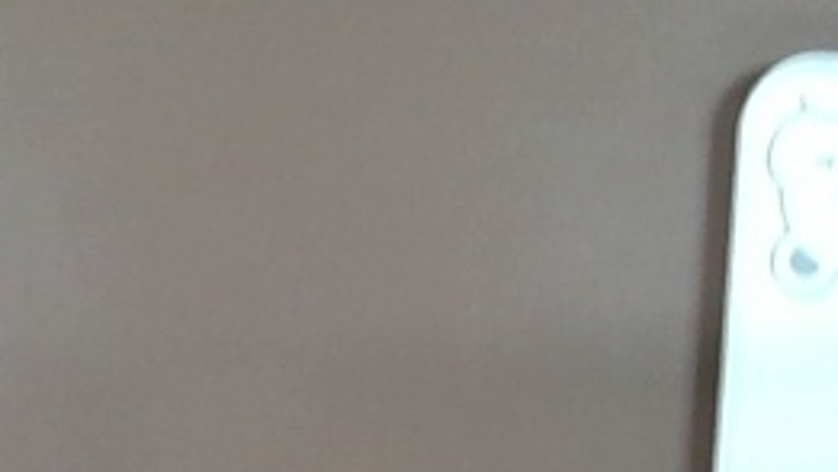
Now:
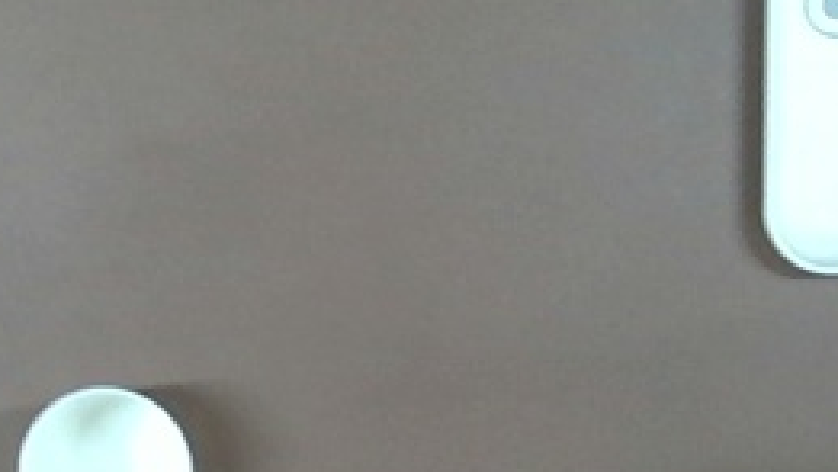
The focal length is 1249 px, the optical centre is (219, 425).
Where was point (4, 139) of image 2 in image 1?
out of view
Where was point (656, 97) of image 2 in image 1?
[603, 346]
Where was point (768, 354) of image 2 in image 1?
out of view
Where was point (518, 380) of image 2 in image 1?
out of view
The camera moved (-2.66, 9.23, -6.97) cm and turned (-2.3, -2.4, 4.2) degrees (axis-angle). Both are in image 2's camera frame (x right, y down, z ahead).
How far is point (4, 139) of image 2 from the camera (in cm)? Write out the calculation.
Same point in image 1: out of view, so can't triangulate
Depth by eye ≈ 62.4 cm
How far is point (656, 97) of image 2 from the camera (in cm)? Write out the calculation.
Same point in image 1: (603, 346)
Lens distortion: small
Without the rotation = (603, 346) rotated by (2.3, 2.4, -4.2) degrees = (654, 264)
Shift in y = 264 − 97 = 167 px
Pixels from centre = 264 − 425 = -161 px
Depth = (focal length × move down − pixels from centre × move ahead) / shift = (1249 × 9.23 − (-161) × (-6.97)) / 167 = (11528.27 − 1122.17) / 167 = 10406.1 / 167 = 62.3 cm
